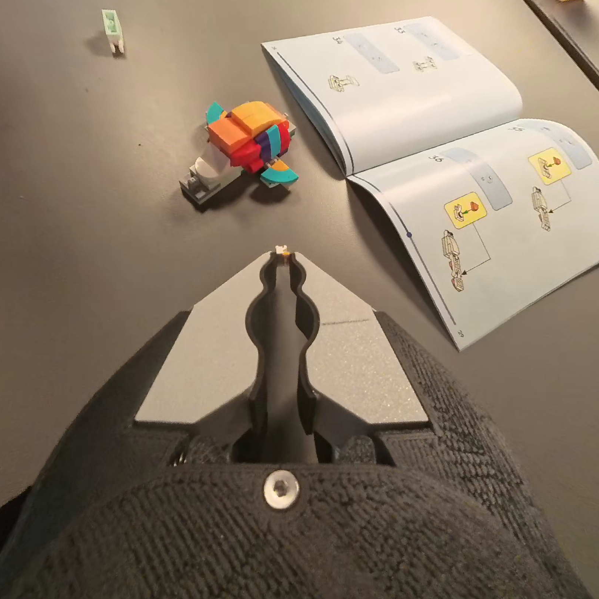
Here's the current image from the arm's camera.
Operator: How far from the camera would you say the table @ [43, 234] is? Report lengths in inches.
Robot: It's about 5.5 in away.
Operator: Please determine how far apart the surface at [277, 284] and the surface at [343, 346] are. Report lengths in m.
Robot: Roughly 0.082 m in a straight line.
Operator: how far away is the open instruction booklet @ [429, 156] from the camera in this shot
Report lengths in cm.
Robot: Somewhere near 20.1 cm.
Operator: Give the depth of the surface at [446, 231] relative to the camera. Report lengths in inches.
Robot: It's roughly 7.1 in from the lens.
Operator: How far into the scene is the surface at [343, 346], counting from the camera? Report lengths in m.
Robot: Close to 0.085 m.
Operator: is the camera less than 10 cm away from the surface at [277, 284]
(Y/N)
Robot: N
